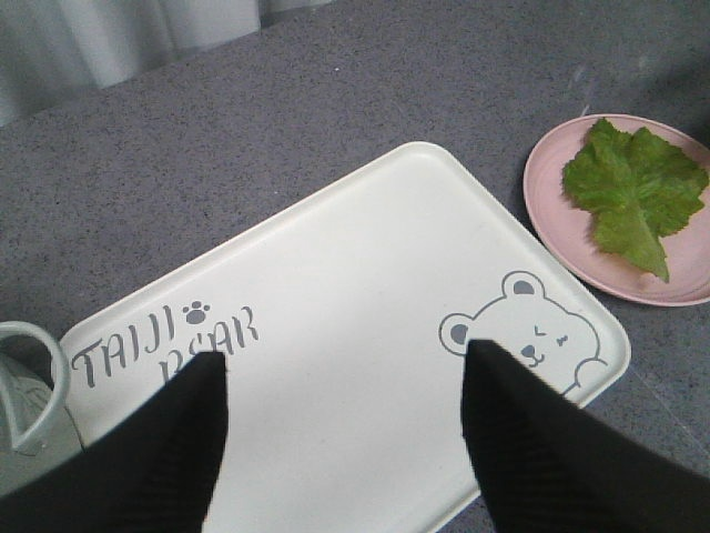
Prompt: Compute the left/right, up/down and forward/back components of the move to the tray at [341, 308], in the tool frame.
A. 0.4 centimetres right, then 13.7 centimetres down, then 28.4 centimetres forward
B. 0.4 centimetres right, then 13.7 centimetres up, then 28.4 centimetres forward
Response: A

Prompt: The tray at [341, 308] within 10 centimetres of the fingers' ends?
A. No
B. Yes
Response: A

